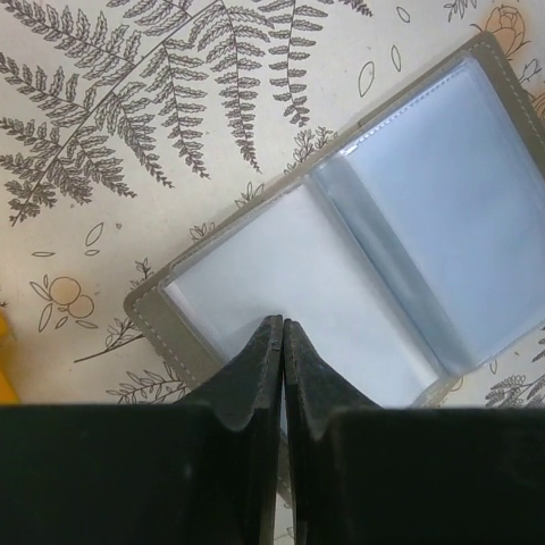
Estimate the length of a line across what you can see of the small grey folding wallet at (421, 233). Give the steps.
Physical size ≈ 10.0 cm
Edge pixels: (346, 131), (505, 347)
Size in pixels = √((505 − 346)² + (347 − 131)²) = 268 px
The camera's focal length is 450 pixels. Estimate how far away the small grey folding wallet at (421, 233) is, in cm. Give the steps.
Depth = focal length × physical size / size in pixels = 450 × 10.0 / 268 = 16.8 cm
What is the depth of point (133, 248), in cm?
15.3
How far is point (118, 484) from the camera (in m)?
0.03
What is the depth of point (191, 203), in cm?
15.4
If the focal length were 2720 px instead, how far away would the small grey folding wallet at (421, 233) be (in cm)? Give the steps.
Depth = focal length × physical size / size in pixels = 2720 × 10.0 / 268 = 101.5 cm
